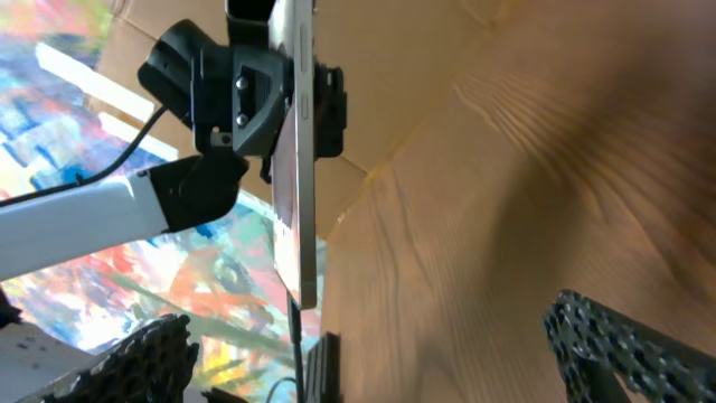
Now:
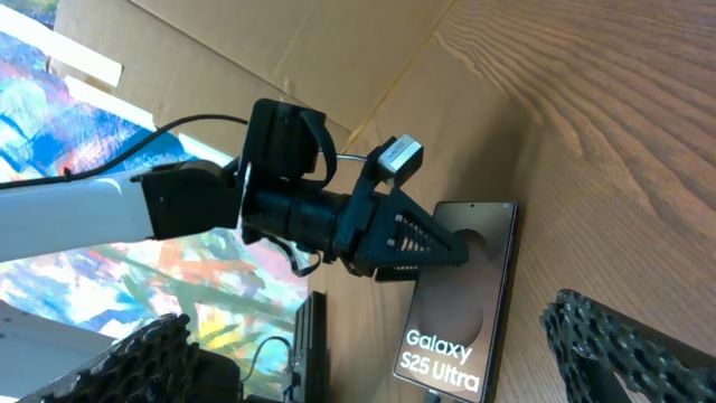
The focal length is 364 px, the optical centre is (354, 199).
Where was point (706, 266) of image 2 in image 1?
out of view
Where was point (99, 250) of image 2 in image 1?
[112, 278]
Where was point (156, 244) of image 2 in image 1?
[168, 275]
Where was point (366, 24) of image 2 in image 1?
[386, 73]
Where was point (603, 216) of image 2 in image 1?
[624, 279]
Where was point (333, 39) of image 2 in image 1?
[355, 86]
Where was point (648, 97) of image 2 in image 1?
[663, 167]
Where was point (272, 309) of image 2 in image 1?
[279, 345]
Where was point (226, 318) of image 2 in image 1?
[232, 353]
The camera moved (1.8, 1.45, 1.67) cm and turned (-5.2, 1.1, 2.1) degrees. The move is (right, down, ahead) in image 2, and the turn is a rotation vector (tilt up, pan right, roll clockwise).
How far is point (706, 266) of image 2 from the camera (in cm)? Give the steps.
Match in image 1: out of view, so can't triangulate
Estimated depth ≈ 18.4 cm
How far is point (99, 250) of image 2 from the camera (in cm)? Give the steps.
Match in image 1: (112, 278)
Lens distortion: small
Corrected for the turn = (112, 278) rotated by (5.2, -1.1, -2.1) degrees = (108, 254)
Disparity in x = 108 − 99 = 9 px, too small to triangulate
Estimated depth ≈ 102.9 cm
